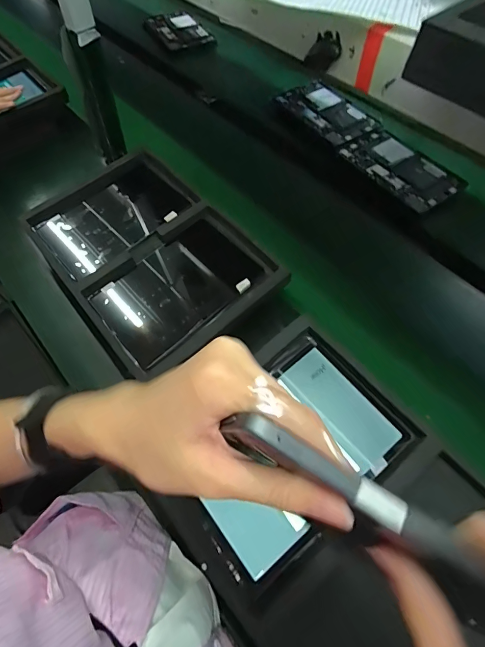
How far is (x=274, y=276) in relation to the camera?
2.002 ft

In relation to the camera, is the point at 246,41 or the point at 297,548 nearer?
the point at 297,548

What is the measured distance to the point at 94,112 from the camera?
772mm

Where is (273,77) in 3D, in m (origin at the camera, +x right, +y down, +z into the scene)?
(0.105, -0.853, 1.239)

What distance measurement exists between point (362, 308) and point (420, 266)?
0.136m

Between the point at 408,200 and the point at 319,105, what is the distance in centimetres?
39.8

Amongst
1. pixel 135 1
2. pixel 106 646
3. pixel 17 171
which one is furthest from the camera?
pixel 135 1

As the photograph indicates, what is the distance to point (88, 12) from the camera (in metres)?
0.594

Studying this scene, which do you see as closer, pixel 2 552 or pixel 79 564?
pixel 2 552

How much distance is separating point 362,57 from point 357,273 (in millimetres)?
499

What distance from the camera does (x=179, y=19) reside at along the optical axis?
1.271m

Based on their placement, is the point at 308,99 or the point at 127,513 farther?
the point at 308,99

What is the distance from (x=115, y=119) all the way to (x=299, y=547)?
0.861 metres

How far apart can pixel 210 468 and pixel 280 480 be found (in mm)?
29

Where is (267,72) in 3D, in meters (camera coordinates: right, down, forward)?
(0.086, -0.866, 1.234)

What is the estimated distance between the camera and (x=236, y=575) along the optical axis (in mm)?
434

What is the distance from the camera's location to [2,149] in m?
0.856

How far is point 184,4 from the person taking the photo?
1.192 meters

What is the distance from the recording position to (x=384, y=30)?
0.299 meters

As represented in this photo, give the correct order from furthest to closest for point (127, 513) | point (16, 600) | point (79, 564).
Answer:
point (127, 513), point (79, 564), point (16, 600)

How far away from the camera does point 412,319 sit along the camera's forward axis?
752 mm

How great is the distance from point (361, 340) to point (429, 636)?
627mm

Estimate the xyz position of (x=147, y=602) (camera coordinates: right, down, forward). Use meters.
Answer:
(-0.087, 0.247, 0.352)
